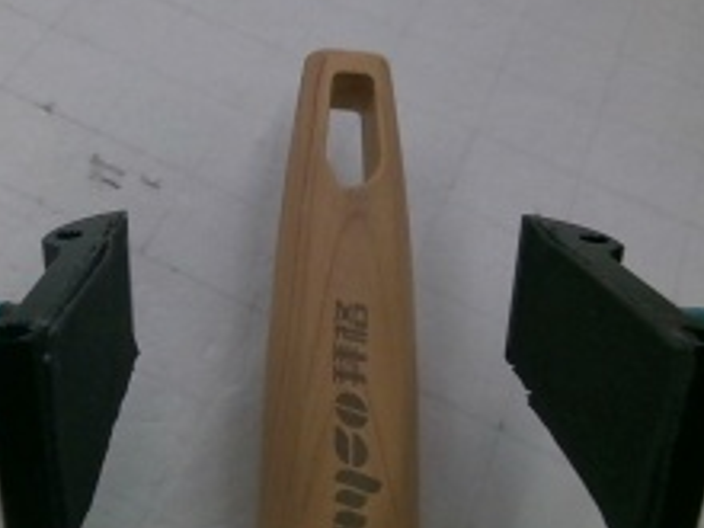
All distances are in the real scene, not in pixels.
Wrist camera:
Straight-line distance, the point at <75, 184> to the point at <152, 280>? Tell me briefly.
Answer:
About 26 mm apart.
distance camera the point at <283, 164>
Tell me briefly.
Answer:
Close to 143 mm.
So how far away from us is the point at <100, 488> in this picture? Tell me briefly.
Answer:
Somewhere near 111 mm.
